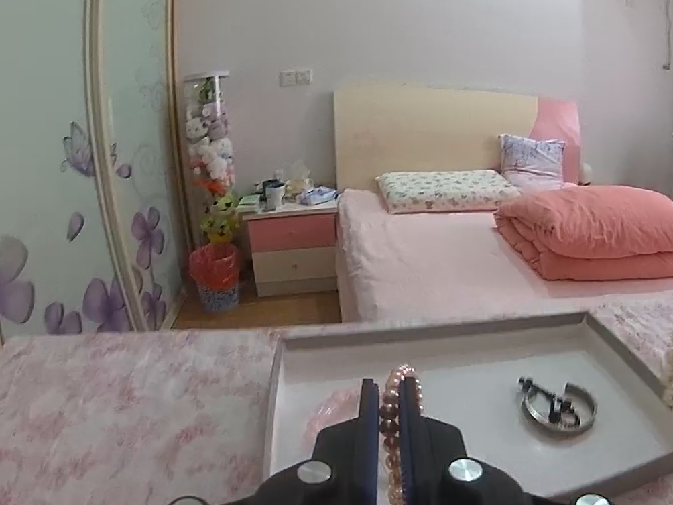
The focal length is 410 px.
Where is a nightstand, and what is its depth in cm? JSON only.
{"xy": [294, 239], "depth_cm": 199.3}
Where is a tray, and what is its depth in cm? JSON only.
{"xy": [469, 366], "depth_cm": 38.6}
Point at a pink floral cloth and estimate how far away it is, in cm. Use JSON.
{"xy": [74, 438], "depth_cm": 27.4}
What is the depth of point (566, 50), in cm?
210.1
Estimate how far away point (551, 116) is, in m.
2.205
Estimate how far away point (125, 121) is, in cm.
135.8
